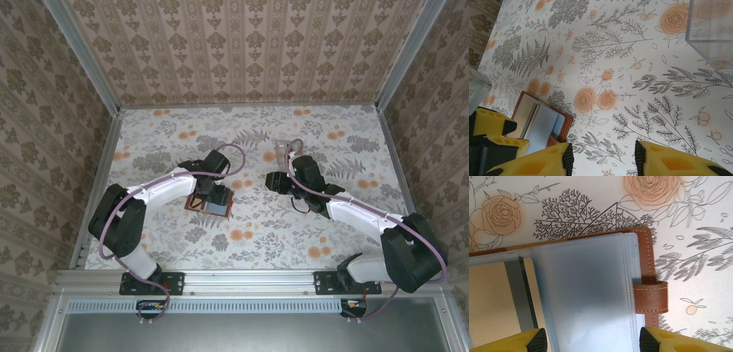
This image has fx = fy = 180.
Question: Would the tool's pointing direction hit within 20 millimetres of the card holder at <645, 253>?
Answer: no

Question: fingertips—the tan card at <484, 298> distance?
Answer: 79 millimetres

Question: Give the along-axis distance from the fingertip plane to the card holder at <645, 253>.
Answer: 46 millimetres

